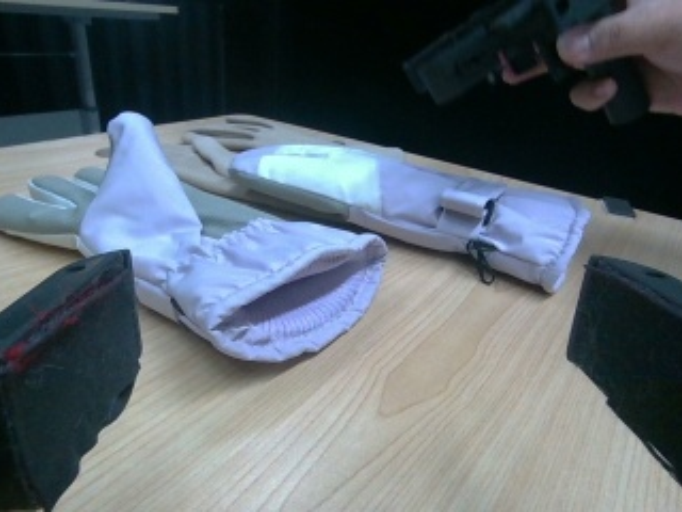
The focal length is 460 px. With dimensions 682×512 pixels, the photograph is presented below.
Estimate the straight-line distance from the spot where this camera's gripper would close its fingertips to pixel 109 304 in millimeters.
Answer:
56

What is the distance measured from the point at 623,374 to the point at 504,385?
0.425ft

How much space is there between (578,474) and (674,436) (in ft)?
0.364

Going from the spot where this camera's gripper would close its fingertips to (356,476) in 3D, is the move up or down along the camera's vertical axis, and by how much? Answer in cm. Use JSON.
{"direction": "down", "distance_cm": 6.6}

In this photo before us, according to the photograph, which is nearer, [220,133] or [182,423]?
[182,423]

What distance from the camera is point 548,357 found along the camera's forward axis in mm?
225

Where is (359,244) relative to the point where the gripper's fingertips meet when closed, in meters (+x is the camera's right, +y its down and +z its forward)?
(0.006, -0.013, 0.114)

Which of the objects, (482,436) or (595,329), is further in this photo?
(482,436)

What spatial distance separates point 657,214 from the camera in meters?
0.468

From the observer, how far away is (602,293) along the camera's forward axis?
8.6 centimetres

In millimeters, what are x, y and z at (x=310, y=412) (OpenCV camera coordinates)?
(-12, 60, 177)

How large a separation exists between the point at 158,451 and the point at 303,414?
5.3 cm

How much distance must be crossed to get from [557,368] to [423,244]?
0.389 feet

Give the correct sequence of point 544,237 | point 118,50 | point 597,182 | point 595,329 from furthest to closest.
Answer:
1. point 118,50
2. point 597,182
3. point 544,237
4. point 595,329

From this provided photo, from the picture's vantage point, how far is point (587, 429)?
0.186 m

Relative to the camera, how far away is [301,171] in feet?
1.050

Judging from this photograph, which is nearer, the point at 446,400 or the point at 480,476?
the point at 480,476

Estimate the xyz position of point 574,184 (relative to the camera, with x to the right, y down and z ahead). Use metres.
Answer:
(0.251, -0.077, 0.515)

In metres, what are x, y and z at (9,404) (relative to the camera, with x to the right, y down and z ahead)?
(-0.040, 0.018, 0.054)

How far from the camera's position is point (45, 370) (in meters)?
0.060

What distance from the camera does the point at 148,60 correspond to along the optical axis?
1.167 metres

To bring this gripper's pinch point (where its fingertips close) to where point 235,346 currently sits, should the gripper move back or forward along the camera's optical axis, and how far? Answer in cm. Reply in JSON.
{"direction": "forward", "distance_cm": 6.3}

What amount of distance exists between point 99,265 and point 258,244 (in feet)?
0.450

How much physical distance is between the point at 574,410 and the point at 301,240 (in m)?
0.138

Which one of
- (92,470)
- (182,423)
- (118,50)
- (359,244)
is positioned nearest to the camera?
(92,470)

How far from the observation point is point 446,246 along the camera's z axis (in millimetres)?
303

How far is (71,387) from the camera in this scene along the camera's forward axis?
6.6 cm
